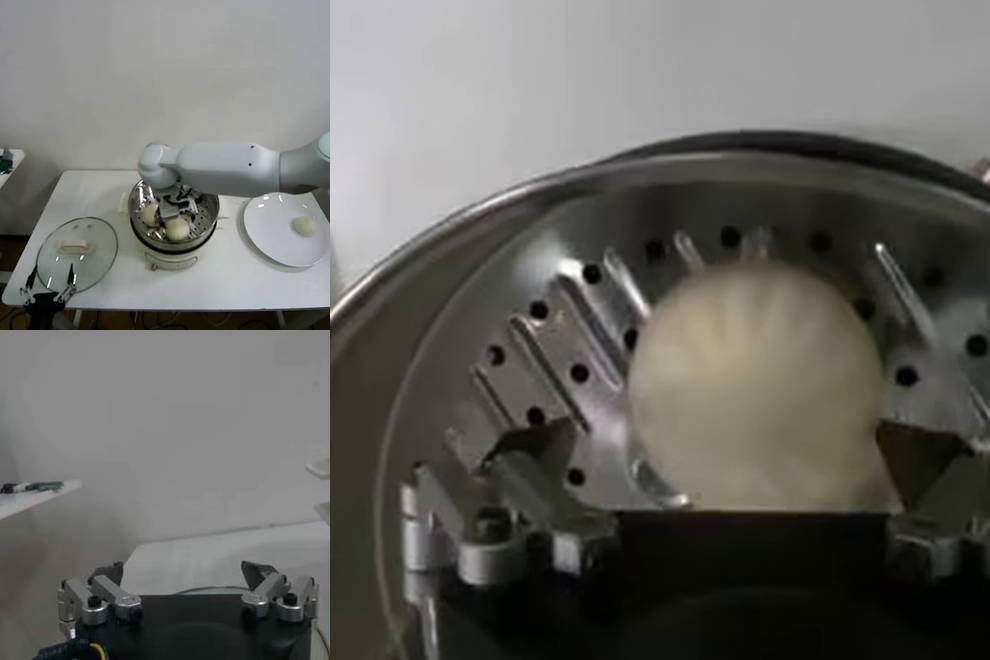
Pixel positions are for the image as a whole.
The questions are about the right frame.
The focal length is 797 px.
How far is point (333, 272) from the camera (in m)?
0.445
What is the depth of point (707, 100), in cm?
39.3
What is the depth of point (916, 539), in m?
0.149
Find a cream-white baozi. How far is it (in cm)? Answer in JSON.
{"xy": [756, 382], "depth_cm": 21.9}
